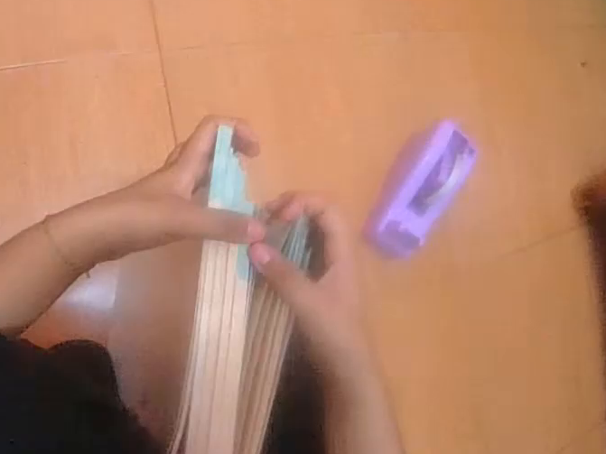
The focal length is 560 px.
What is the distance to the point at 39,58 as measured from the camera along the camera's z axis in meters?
0.656

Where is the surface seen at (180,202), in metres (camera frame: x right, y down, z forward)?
(-0.080, -0.016, 0.359)

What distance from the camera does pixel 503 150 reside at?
921 millimetres

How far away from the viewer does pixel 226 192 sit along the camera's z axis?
1.255ft

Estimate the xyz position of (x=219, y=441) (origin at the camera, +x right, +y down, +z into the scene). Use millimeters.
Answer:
(-52, 149, 358)

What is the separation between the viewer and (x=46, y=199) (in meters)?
0.644

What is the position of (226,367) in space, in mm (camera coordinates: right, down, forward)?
(-50, 96, 368)

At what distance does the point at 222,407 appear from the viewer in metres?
0.363

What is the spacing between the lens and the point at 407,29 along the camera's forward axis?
904 millimetres

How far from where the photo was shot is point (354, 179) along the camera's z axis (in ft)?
2.724

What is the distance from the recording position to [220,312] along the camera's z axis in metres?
0.372

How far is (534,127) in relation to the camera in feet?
3.128
